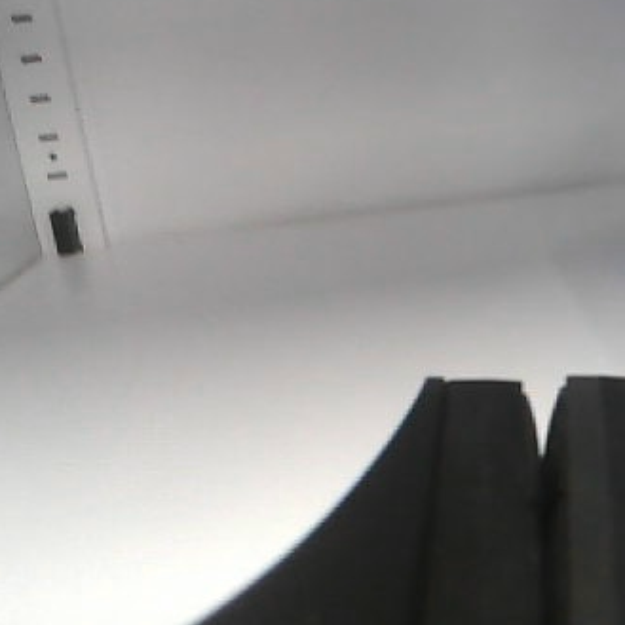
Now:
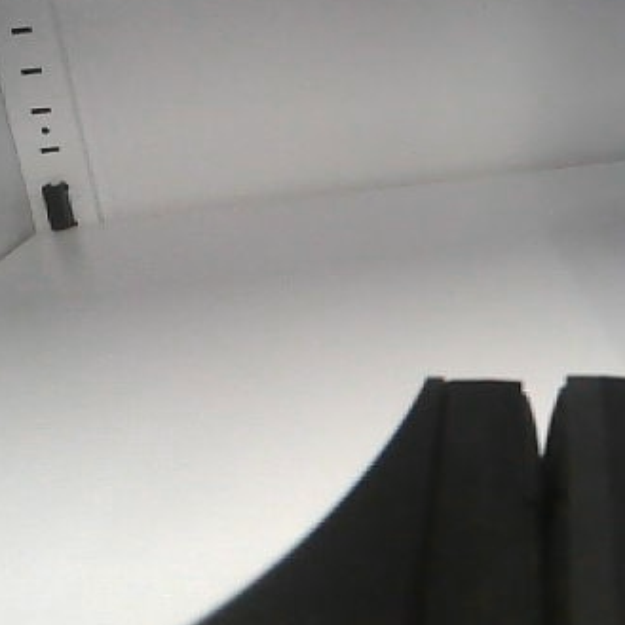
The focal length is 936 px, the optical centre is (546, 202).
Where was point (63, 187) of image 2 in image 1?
[70, 212]
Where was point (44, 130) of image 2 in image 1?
[52, 156]
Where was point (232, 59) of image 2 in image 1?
[238, 85]
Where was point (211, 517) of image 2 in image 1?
[212, 542]
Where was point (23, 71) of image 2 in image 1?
[32, 99]
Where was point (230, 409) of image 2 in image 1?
[232, 433]
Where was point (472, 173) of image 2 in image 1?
[475, 198]
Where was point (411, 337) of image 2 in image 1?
[413, 361]
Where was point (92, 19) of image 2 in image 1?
[99, 46]
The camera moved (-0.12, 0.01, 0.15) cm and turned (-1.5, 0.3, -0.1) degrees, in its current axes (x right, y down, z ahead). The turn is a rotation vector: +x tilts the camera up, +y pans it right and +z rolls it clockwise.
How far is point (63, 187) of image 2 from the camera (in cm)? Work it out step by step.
Same point in image 1: (70, 212)
Lens distortion: small
Corrected for the turn = (70, 212) rotated by (1.5, -0.3, 0.1) degrees = (64, 187)
Parallax in x = 64 − 63 = 1 px, too small to triangulate
Depth by eye ≈ 47.1 cm
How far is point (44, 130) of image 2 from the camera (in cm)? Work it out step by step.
Same point in image 1: (52, 156)
Lens distortion: small
Corrected for the turn = (52, 156) rotated by (1.5, -0.3, 0.1) degrees = (45, 130)
Parallax in x = 45 − 44 = 1 px, too small to triangulate
Depth by eye ≈ 47.2 cm
